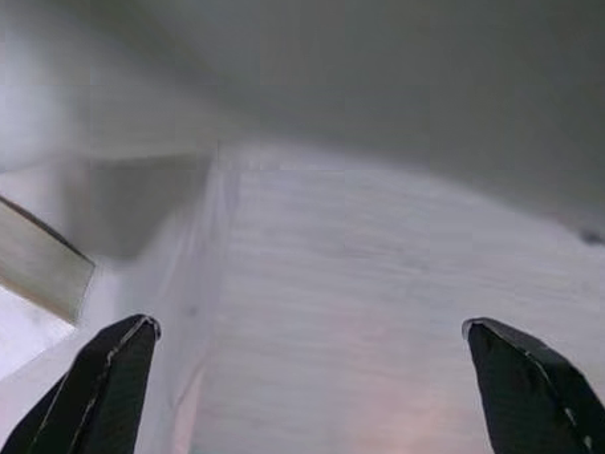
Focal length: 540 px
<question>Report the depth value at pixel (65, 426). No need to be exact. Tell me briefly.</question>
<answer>In camera coordinates, pixel (65, 426) has a depth of 7 centimetres.</answer>
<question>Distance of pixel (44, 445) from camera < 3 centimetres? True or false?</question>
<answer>false</answer>
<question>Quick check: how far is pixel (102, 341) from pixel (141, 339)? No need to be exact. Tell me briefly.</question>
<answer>Between pixel (102, 341) and pixel (141, 339), the distance is 1 centimetre.</answer>
